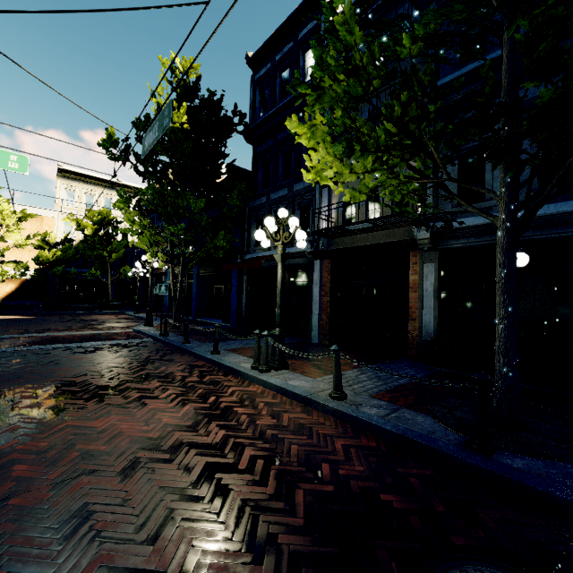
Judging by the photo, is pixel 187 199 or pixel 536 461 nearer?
pixel 536 461

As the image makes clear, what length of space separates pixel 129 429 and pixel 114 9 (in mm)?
5478

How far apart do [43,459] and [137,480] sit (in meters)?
1.16

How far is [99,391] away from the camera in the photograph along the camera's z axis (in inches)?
199

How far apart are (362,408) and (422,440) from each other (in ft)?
3.47

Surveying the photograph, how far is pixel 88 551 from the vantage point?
1949 mm

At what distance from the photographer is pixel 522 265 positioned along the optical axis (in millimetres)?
6117

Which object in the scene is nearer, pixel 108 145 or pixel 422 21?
pixel 422 21

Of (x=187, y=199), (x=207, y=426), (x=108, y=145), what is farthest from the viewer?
(x=108, y=145)

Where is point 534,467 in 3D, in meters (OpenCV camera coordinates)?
(2.49, 1.83, 2.88)

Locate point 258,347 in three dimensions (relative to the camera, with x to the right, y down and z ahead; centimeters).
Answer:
(-63, 137, 641)

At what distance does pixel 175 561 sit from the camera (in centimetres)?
190

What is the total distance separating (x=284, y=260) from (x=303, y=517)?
4.93 metres

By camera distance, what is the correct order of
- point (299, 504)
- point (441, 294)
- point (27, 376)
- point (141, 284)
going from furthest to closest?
point (141, 284), point (441, 294), point (27, 376), point (299, 504)

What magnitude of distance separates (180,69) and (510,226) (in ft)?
41.2

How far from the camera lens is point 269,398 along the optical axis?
4.98m

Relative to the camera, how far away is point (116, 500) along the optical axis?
7.98ft

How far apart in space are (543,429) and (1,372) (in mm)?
9669

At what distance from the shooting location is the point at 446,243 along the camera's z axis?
7.43 m

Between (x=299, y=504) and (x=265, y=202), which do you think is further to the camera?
(x=265, y=202)

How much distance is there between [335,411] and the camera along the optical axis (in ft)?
14.0

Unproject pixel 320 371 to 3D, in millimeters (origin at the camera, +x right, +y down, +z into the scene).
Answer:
(784, 1924, 6516)

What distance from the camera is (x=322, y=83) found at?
11.7 feet
